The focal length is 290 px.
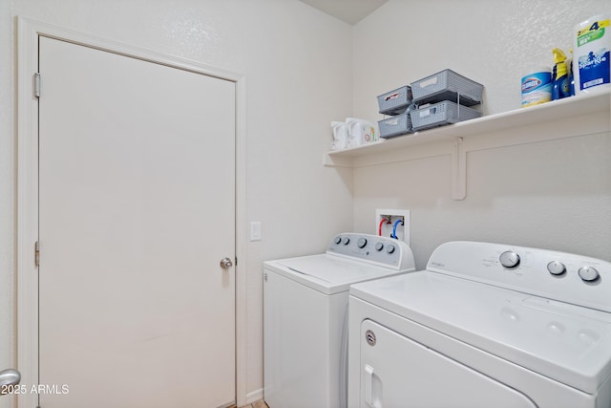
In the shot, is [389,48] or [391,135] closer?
[391,135]

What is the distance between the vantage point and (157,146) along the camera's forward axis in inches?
60.6

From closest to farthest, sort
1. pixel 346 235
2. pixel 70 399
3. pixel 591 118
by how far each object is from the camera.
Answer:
pixel 591 118 < pixel 70 399 < pixel 346 235

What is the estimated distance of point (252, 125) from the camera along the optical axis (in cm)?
184

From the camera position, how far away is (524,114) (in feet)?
3.81

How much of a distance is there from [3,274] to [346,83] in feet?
7.52

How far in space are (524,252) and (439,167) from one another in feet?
2.16

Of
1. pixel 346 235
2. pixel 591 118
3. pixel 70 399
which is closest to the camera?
pixel 591 118

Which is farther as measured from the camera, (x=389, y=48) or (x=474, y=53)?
(x=389, y=48)

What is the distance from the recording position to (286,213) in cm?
197

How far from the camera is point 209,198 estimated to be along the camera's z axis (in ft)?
5.53

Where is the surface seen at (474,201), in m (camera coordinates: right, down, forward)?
(0.89, -0.02, 1.53)

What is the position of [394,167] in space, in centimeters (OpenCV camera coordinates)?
(60, -24, 196)

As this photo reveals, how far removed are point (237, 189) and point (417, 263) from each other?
1215 mm

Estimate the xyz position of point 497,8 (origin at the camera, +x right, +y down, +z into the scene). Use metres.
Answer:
(0.95, -0.97, 1.44)

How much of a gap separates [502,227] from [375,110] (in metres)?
1.16

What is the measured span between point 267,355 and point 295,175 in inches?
46.1

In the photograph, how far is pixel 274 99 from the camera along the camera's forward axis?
1.93 m

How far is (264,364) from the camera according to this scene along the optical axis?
1845mm

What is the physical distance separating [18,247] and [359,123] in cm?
192

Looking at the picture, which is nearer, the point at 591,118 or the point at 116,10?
the point at 591,118

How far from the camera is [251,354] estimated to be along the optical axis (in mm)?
1833

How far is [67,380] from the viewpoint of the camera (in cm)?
134
